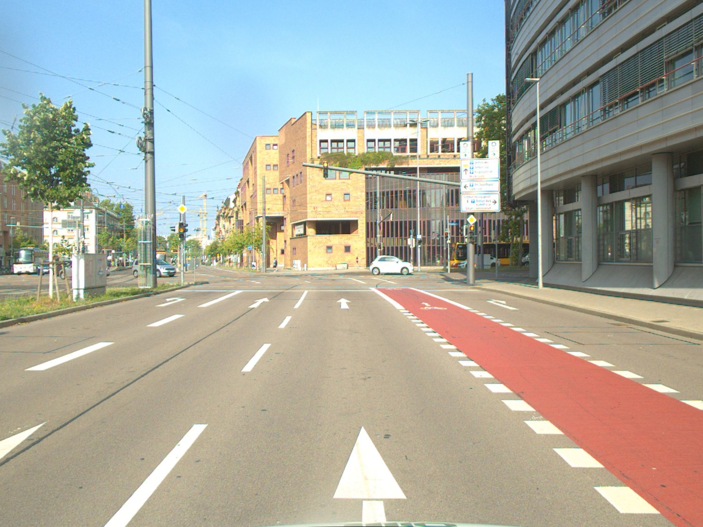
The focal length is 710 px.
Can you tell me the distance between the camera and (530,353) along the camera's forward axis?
1156 centimetres

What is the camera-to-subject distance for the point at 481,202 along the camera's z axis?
132 feet

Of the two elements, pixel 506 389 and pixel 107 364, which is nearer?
pixel 506 389

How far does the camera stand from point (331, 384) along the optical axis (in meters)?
8.56

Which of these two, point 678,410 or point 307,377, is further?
point 307,377

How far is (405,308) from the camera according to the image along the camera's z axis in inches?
837

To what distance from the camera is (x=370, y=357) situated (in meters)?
11.1

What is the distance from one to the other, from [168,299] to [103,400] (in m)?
17.6

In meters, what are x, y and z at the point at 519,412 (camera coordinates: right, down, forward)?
(1.70, 1.44, 7.18)

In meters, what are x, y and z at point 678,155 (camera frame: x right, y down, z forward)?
(10.11, -3.19, 21.79)

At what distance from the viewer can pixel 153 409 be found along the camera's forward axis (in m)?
7.18

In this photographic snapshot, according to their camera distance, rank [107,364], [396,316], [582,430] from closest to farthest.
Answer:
[582,430]
[107,364]
[396,316]

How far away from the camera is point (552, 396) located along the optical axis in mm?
7956

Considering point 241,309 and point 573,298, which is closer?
point 241,309

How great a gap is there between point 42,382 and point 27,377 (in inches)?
15.4

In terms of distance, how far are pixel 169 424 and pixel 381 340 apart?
6.93 metres

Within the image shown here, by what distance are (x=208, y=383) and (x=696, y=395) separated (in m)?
5.73

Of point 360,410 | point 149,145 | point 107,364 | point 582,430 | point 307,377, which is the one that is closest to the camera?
point 582,430

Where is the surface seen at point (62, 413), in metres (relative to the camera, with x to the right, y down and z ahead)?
(-2.79, 1.38, 6.91)

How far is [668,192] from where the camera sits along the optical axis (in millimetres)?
21331

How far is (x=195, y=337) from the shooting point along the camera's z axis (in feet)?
44.2

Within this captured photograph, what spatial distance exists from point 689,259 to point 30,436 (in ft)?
65.6

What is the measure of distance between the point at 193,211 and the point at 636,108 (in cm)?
2402
